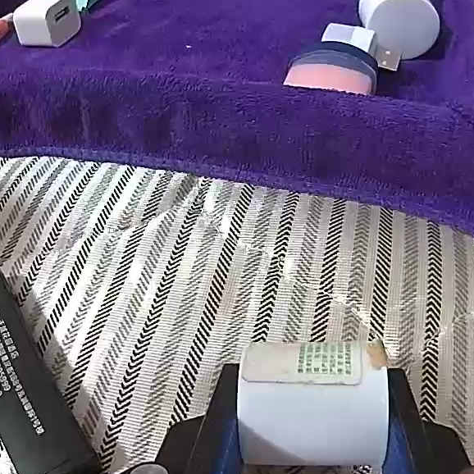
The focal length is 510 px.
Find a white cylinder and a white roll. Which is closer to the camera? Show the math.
White cylinder: pixel (394, 2), depth ≈ 20.8 cm
White roll: pixel (312, 406), depth ≈ 9.4 cm
Compare the depths: 9.4 < 20.8
Closer to the camera: white roll
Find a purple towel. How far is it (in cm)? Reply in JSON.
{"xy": [170, 76], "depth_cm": 15.3}
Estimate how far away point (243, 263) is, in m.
0.153
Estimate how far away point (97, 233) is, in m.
0.160
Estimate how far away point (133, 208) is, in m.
0.168
